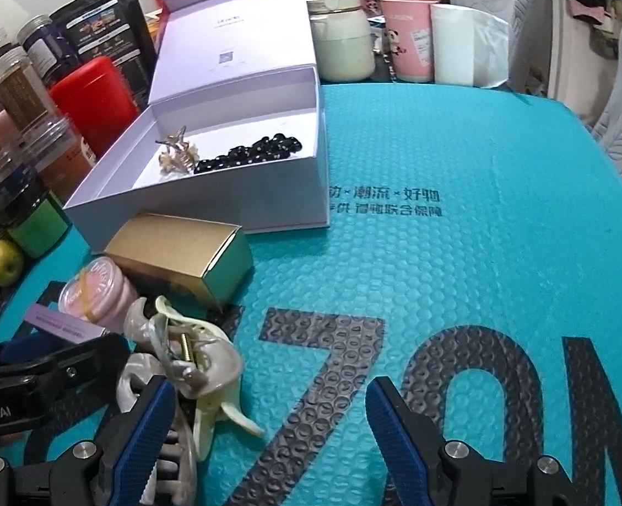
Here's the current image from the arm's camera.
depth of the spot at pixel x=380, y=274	8 inches
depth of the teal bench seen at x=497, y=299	7 inches
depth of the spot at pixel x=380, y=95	16 inches
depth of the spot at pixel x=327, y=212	10 inches
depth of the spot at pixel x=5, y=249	10 inches
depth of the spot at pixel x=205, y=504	5 inches
